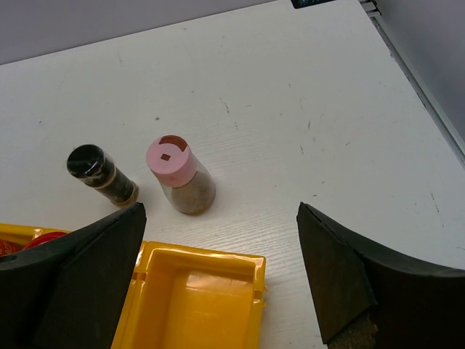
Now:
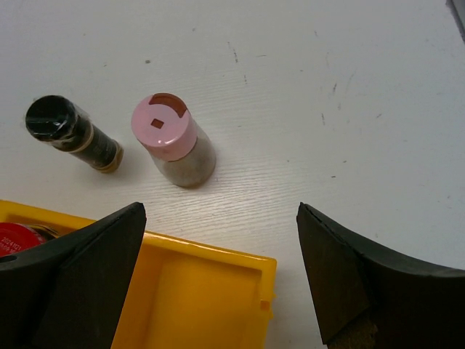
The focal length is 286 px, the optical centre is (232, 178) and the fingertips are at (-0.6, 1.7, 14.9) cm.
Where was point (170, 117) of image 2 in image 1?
[175, 151]
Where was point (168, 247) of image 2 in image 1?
[174, 256]
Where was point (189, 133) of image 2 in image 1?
[190, 163]
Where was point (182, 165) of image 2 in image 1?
[187, 194]
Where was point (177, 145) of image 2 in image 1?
[181, 173]
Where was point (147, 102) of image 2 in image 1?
[158, 143]
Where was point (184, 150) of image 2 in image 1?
[186, 178]
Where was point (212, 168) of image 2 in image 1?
[212, 197]
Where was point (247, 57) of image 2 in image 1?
[236, 108]
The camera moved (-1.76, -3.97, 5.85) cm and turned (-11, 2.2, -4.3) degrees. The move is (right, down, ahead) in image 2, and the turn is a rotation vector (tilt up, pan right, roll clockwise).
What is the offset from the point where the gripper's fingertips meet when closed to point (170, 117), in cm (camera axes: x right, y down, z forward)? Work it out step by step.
In image 1: (175, 151)
Lens distortion: small
Corrected for the turn = (175, 151) rotated by (11, -2.2, 4.3) degrees = (165, 89)
Disparity in y = 89 - 117 = -28 px
Pixels from centre = 89 - 178 = -89 px
Depth = (focal length × move down - pixels from centre × move ahead) / disparity = (286 × (-3.97) - (-89) × 5.85) / (-28) = (-1135.42 - (-520.65)) / (-28) = -614.77 / (-28) = 22.0 cm
Right of the camera = (x - centre x) × depth / focal length = (170 - 232) × 22.0 / 286 = -4.8 cm
Down from the camera = (y - centre y) × depth / focal length = (117 - 178) × 22.0 / 286 = -4.7 cm
Offset = (right, down, depth) - fingertips = (-4.8, -4.7, 22.0) - (-0.6, 1.7, 14.9) = (-4.2, -6.4, 7.1) cm
Between the fingers? no
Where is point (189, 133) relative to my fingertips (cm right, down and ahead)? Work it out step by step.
In image 1: (190, 163)
Lens distortion: small
Corrected for the turn = (190, 163) rotated by (11, -2.2, 4.3) degrees = (181, 103)
Disparity in y = 103 - 133 = -30 px
Pixels from centre = 103 - 178 = -75 px
Depth = (focal length × move down - pixels from centre × move ahead) / disparity = (286 × (-3.97) - (-75) × 5.85) / (-30) = (-1135.42 - (-438.75)) / (-30) = -696.67 / (-30) = 23.2 cm
Right of the camera = (x - centre x) × depth / focal length = (189 - 232) × 23.2 / 286 = -3.5 cm
Down from the camera = (y - centre y) × depth / focal length = (133 - 178) × 23.2 / 286 = -3.7 cm
Offset = (right, down, depth) - fingertips = (-3.5, -3.7, 23.2) - (-0.6, 1.7, 14.9) = (-2.9, -5.4, 8.3) cm
Between the fingers? no
